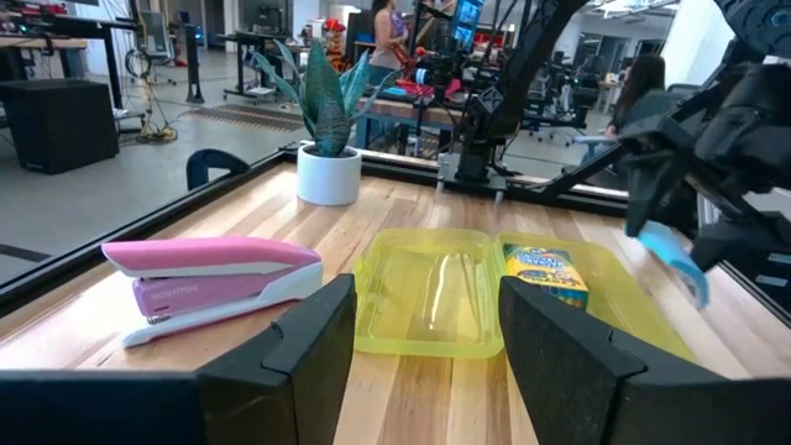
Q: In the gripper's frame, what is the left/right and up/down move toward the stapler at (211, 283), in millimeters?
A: Shift 161 millimeters left and 98 millimeters down.
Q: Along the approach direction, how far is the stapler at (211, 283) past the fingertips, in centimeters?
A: Around 19.0 centimeters forward.
